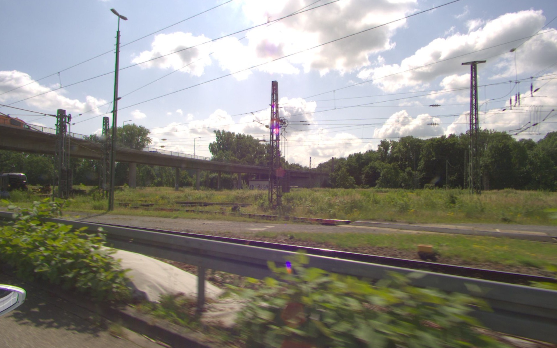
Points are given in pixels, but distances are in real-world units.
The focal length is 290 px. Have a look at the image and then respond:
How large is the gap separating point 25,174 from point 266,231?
6199 centimetres

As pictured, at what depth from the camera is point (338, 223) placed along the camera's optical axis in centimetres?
1331

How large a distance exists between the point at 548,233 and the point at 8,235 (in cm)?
1645

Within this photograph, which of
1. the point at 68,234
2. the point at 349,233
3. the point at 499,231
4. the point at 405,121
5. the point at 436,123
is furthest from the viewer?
the point at 405,121

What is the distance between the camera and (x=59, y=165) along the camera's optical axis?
20.8 meters

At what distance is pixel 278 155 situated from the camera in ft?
70.1

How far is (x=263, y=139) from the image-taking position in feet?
80.9

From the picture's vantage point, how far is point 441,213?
619 inches

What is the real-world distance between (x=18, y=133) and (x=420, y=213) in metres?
46.8

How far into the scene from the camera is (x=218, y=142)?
25.7 metres

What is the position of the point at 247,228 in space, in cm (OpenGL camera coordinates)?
(-124, -208, -1135)

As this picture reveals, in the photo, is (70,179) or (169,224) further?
(70,179)

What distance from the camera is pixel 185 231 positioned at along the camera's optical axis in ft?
32.1

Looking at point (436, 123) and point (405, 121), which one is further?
point (405, 121)

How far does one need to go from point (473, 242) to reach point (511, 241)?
52.8 inches

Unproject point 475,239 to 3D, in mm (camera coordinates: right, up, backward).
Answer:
(6108, -1964, -8830)

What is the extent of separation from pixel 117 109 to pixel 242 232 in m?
11.0

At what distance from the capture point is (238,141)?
2541 cm

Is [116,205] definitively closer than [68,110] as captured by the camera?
Yes

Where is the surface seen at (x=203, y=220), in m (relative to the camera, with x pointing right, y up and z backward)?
(-3.61, -2.14, -13.74)

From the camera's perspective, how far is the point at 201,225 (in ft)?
39.1

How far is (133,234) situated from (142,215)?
19.0 feet

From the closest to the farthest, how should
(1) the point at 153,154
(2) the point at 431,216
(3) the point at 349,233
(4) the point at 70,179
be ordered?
(3) the point at 349,233 → (2) the point at 431,216 → (4) the point at 70,179 → (1) the point at 153,154
